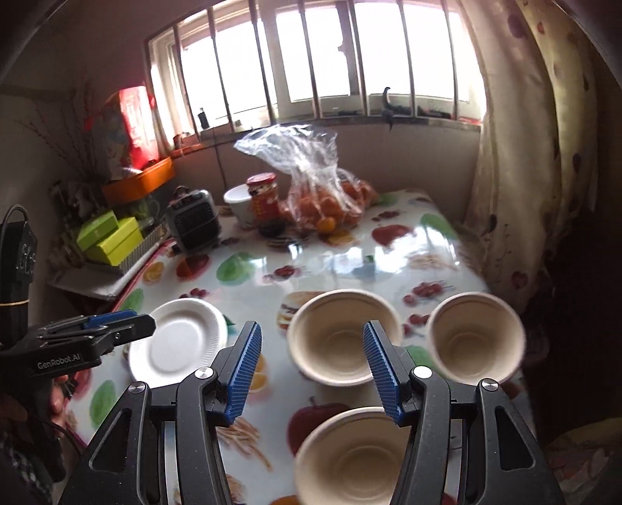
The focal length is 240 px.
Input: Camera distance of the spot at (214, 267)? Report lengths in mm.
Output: 480 millimeters
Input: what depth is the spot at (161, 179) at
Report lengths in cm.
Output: 66.2 centimeters
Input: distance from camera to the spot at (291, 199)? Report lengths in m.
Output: 0.566 meters
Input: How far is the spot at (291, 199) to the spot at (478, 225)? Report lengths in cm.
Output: 57.9 centimeters
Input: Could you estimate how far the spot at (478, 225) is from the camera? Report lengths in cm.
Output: 61.1 centimeters
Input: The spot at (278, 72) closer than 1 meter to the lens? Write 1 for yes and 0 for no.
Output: 1
